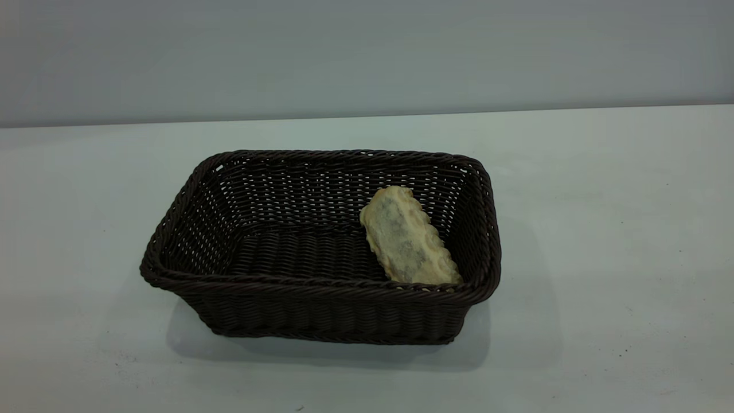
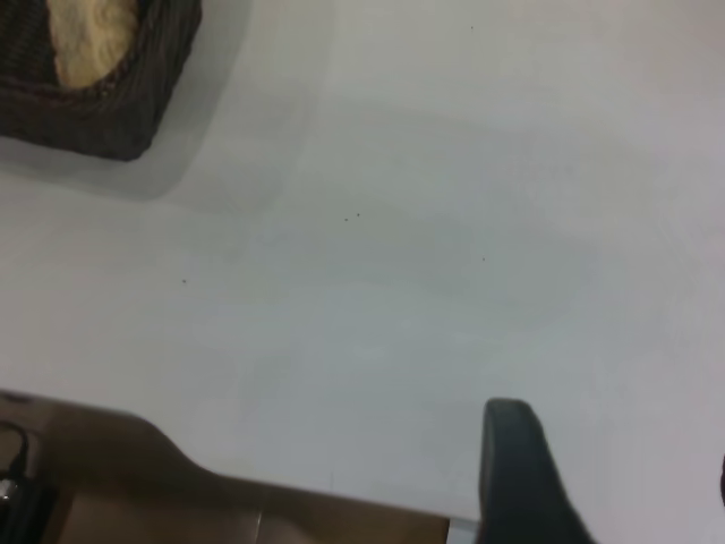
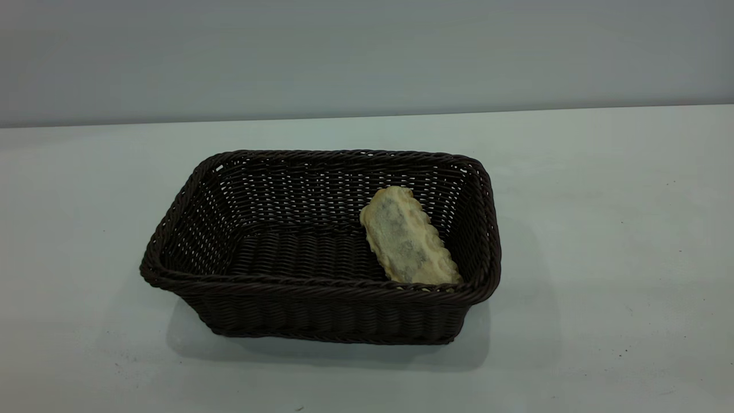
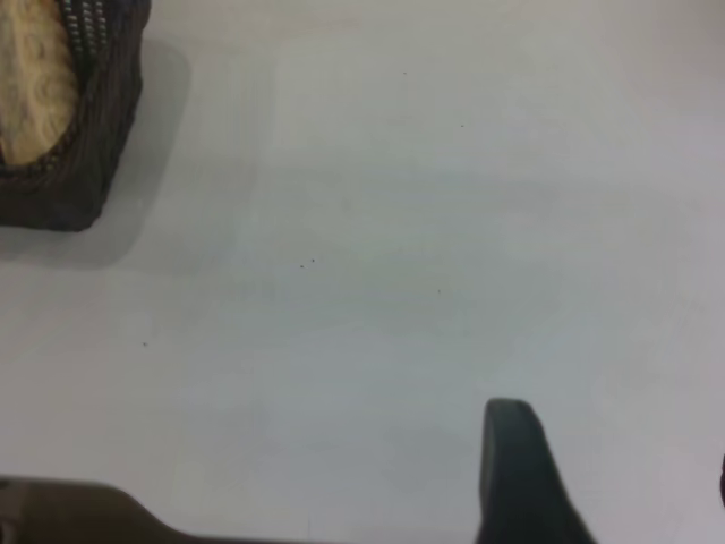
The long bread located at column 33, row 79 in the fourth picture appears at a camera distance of 43.4 centimetres.
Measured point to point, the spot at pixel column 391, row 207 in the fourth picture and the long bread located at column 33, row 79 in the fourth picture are 24.5 centimetres apart.
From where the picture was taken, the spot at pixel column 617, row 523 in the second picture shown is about 39.6 centimetres away.
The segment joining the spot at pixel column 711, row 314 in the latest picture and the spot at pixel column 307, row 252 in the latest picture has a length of 27.3 centimetres.
